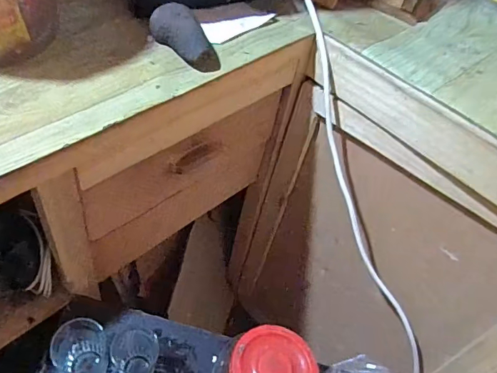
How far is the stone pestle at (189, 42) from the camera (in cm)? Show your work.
Edge pixels: (150, 16), (220, 68)
Actual size ≈ 12.8 cm
Apparent size = √((220 − 150)² + (68 − 16)²) = 87 px
Focal length ≈ 440 px
Depth = focal length × actual size / apparent size = 440 × 12.8 / 87 = 64.7 cm
